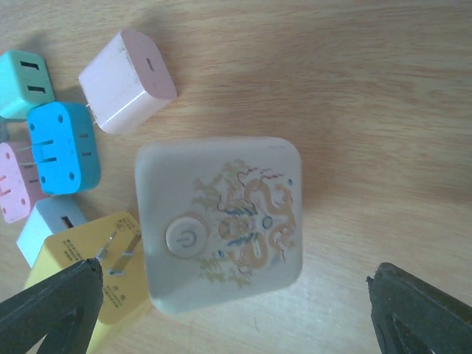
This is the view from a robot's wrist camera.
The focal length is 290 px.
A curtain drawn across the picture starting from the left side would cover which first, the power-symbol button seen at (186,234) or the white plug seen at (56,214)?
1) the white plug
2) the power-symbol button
1
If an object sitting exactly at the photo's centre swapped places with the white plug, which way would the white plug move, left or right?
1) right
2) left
1
